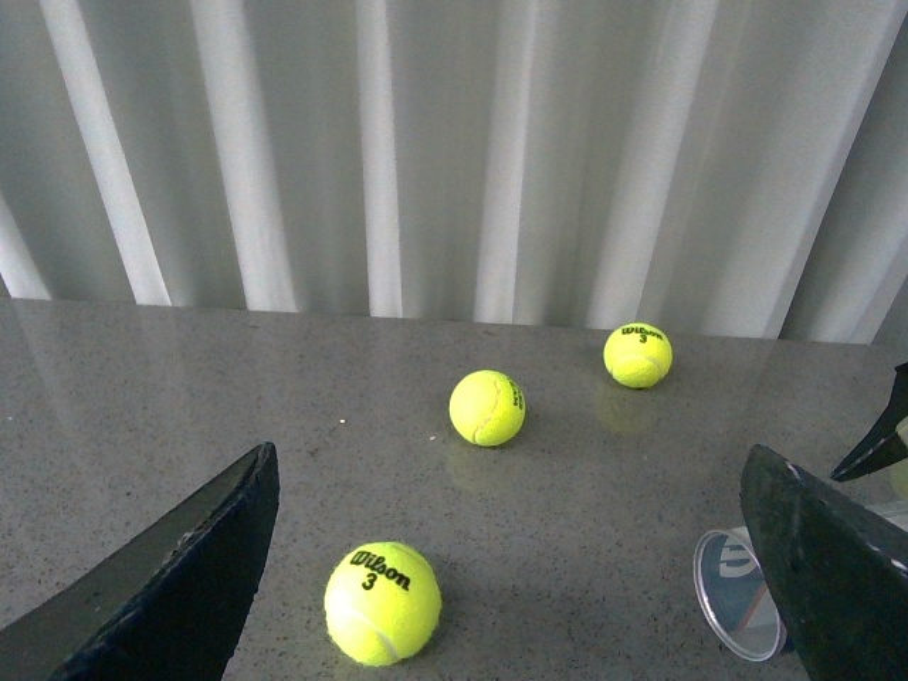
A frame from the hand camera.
how much distance between gripper fingers and the tennis ball at pixel (x=383, y=596)
Answer in centimetres. Tell me briefly. Answer: Something like 24.5 centimetres.
